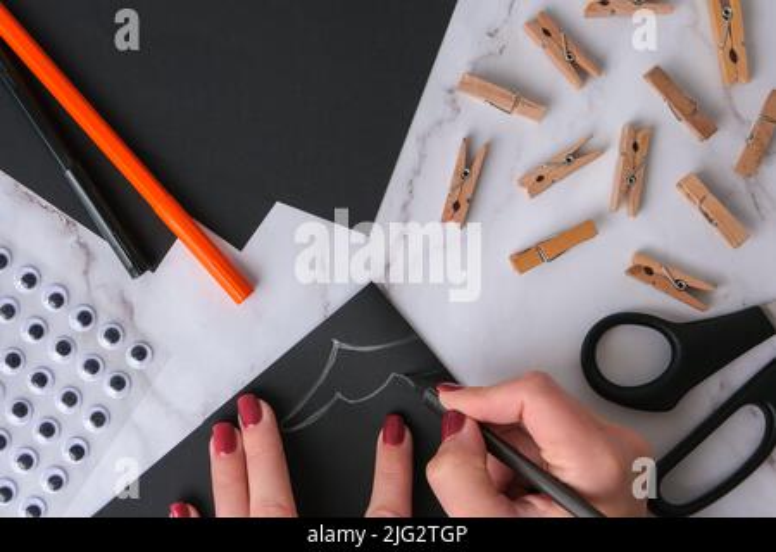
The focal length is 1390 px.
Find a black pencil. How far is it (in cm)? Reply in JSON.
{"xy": [516, 461], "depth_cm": 62.3}
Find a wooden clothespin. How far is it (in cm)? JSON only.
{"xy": [632, 168], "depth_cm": 68.8}
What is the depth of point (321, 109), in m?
0.687
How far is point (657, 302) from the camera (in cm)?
69.0
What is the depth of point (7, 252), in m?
0.680
